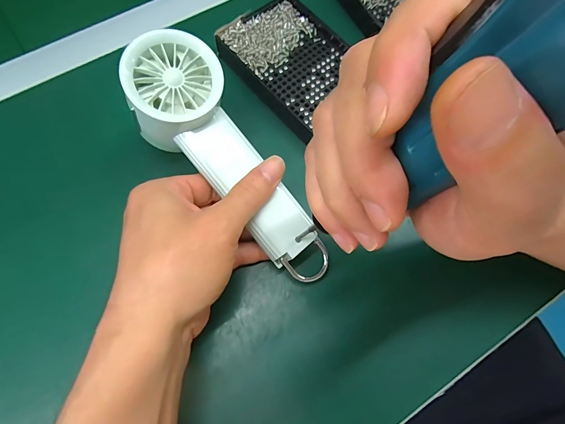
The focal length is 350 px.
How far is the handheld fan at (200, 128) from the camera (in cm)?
24.8
